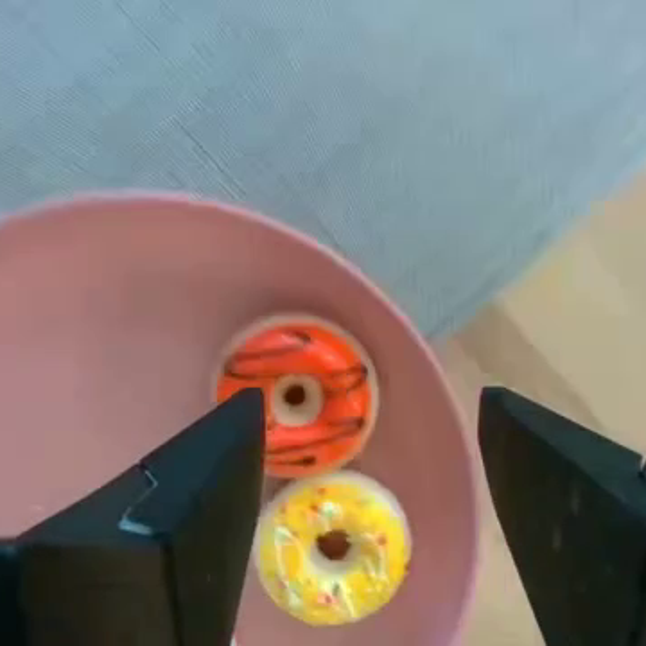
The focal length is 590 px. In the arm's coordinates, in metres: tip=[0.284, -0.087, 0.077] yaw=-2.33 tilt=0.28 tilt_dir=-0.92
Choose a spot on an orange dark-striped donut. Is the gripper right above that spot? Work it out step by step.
Orange dark-striped donut: at (293, 395)
Going straight down, the gripper lands at: (355, 369)
Error right in the image: about -0.019 m
Error up in the image: about -0.009 m
Image right, in the arm's axes = (cos(yaw), sin(yaw)) = (cos(-2.33), sin(-2.33)) = (-0.688, -0.725)
Image up, in the arm's axes = (-sin(yaw), cos(yaw)) = (0.725, -0.688)
Move = error right * image right + error up * image up = -0.019 * (-0.688, -0.725) + (-0.009) * (0.725, -0.688) = (0.007, 0.020) m
New position = tip + move = (0.284, -0.087) + (0.007, 0.020) = (0.291, -0.067) m
Distance to move = sqrt(0.007^2 + 0.020^2) = 0.021 m
Lined up (within 0.02 m)? 0.021 >= 0.02, so no
